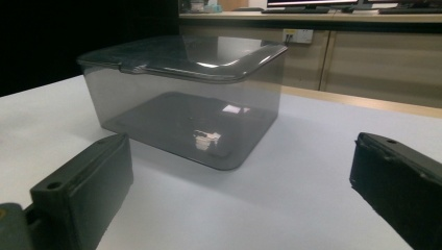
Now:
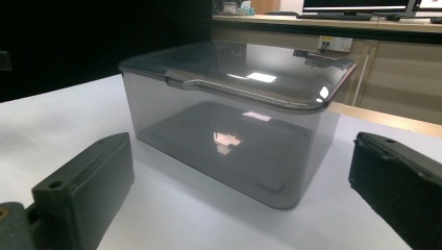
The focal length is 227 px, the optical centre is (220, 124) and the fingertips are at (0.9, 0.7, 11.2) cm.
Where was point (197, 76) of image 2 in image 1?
[145, 62]
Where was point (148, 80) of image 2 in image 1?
[105, 71]
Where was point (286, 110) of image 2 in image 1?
[217, 83]
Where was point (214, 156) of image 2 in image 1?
[174, 136]
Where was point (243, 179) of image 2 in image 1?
[197, 151]
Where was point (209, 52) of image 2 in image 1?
[162, 43]
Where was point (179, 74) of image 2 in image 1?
[130, 62]
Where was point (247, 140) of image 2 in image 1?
[202, 120]
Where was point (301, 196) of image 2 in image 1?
[245, 159]
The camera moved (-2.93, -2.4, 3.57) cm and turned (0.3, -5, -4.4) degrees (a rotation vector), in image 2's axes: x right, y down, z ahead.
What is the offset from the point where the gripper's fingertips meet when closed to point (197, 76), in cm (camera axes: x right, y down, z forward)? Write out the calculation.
In image 1: (145, 62)
Lens distortion: small
Corrected for the turn = (145, 62) rotated by (-0.3, 5, 4.4) degrees = (171, 60)
Parallax in x = 171 - 197 = -26 px
Pixels from centre = 171 - 220 = -49 px
Depth = (focal length · move right - pixels from centre · move ahead) / parallax = (227 · (-2.93) - (-49) · 3.57) / (-26) = (-665.11 - (-174.93)) / (-26) = -490.18 / (-26) = 18.9 cm
Right of the camera = (x - centre x) · depth / focal length = (197 - 220) · 18.9 / 227 = -1.9 cm
Down from the camera = (y - centre y) · depth / focal length = (76 - 124) · 18.9 / 227 = -4.0 cm
From the fingertips = (right, down, depth) - fingertips = (-1.9, -4.0, 18.9) - (0.9, 0.7, 11.2) = (-2.8, -4.7, 7.7) cm
Between the fingers? no
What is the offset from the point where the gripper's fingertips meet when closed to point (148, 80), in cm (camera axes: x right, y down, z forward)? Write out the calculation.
In image 1: (105, 71)
Lens distortion: small, but the shift is too small to rely on once the turn is undone
Depth by eye ≈ 23.7 cm
Right of the camera = (x - centre x) · depth / focal length = (148 - 220) · 23.7 / 227 = -7.5 cm
Down from the camera = (y - centre y) · depth / focal length = (80 - 124) · 23.7 / 227 = -4.6 cm
From the fingertips = (right, down, depth) - fingertips = (-7.5, -4.6, 23.7) - (0.9, 0.7, 11.2) = (-8.4, -5.3, 12.5) cm
Between the fingers? no
